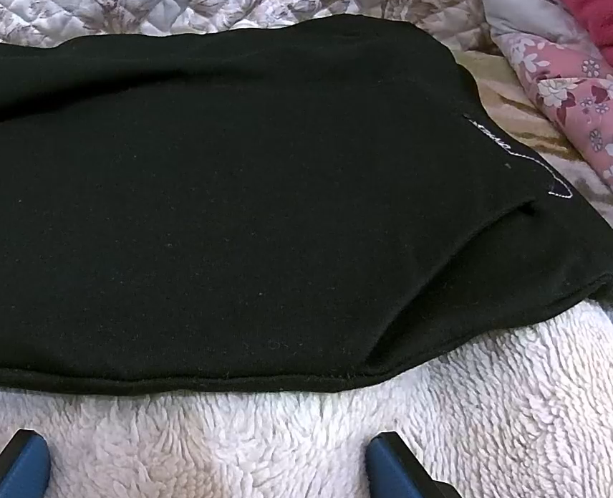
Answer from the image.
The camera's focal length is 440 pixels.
### Given point (41,341) and point (406,165), return the one farther from the camera.
Point (406,165)

### Given point (389,271) and point (278,127), return the one farther from the camera.
Point (278,127)

### What's the length of the vector from point (406,165) to point (279,272)? A rough figure will do.
3 inches

### Point (389,271) to point (278,127), how far? A rough figure will do.
4 inches

### Find the distance between point (279,272) and the camera. A rough figure will do.
5 inches

